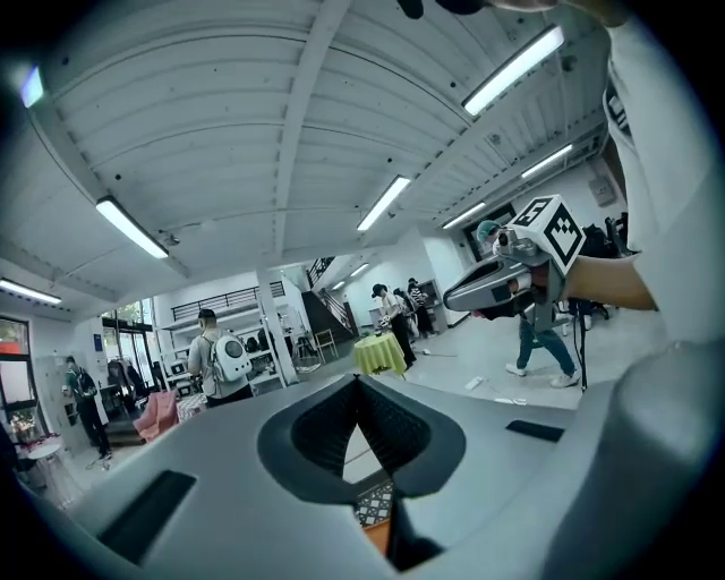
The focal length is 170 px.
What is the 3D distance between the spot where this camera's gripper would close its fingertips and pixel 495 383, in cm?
210.7

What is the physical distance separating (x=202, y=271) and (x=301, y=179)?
8.959ft

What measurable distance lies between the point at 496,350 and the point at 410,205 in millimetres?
3045

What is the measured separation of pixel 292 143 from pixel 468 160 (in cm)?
272.5

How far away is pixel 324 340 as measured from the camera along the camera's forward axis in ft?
13.630

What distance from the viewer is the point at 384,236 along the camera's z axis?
177.70 inches

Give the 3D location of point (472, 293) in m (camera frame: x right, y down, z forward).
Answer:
(0.131, 0.004, 0.177)

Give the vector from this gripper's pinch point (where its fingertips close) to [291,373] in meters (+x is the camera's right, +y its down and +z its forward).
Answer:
(-1.299, 1.529, 2.829)

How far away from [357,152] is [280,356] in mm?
3440

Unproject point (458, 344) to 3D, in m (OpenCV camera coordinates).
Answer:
(1.783, 0.995, 2.773)

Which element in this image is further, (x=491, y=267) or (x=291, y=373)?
(x=291, y=373)

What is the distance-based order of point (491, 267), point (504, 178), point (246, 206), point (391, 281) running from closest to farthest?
point (491, 267) → point (246, 206) → point (504, 178) → point (391, 281)

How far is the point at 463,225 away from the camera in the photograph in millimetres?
4858

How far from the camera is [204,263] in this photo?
256.6 cm

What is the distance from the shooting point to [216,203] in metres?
1.548

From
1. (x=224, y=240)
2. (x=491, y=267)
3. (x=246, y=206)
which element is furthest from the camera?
(x=224, y=240)

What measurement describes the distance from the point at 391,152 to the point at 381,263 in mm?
3646

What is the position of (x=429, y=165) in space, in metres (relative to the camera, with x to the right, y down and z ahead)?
(1.057, -1.877, 2.140)

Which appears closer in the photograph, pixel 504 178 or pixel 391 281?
pixel 504 178

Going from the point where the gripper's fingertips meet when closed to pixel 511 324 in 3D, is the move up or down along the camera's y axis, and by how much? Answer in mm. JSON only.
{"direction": "down", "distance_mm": 578}

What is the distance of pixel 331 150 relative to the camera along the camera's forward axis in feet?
4.997

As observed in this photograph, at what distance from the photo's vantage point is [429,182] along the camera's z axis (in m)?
2.349

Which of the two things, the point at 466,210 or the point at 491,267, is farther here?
the point at 466,210

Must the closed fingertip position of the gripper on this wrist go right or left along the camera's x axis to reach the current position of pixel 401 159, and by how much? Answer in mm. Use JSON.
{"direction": "right", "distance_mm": 550}

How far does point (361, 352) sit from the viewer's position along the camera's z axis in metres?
2.229

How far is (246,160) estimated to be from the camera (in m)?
1.236

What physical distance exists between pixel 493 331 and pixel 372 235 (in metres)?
3.224
